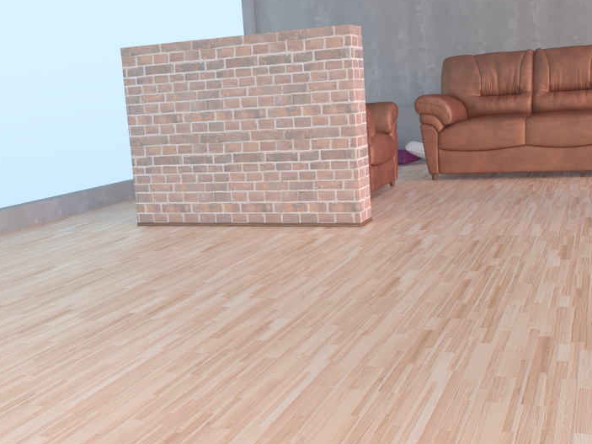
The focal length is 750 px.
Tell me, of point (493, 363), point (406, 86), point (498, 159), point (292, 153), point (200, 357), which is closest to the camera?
point (493, 363)

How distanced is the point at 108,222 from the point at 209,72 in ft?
4.08

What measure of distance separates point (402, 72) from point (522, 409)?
610cm

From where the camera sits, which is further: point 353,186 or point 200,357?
point 353,186

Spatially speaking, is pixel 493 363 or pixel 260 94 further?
pixel 260 94

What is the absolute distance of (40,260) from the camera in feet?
12.0

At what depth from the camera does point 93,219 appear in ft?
16.1

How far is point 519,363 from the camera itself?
1913 mm

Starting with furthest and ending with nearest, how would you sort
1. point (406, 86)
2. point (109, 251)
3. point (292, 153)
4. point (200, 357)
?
1. point (406, 86)
2. point (292, 153)
3. point (109, 251)
4. point (200, 357)

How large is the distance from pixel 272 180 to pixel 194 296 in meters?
1.45

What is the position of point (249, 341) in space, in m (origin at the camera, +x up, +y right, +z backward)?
(-0.36, -0.14, -2.23)

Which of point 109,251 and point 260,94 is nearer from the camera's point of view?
point 109,251

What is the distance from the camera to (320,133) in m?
3.98

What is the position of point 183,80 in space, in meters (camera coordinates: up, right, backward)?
(0.80, -0.64, -4.24)

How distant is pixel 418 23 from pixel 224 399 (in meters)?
6.11

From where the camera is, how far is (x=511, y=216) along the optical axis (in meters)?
3.98

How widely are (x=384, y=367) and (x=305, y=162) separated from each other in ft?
7.28

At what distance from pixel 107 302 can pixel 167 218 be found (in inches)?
66.5

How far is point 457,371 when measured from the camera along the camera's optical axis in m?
1.89

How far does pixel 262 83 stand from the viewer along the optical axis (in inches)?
160

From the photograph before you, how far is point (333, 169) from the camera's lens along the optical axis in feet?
13.1

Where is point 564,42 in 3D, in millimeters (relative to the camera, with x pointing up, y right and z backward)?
(1642, 2459, -6807)

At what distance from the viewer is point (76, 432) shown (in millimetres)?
1684
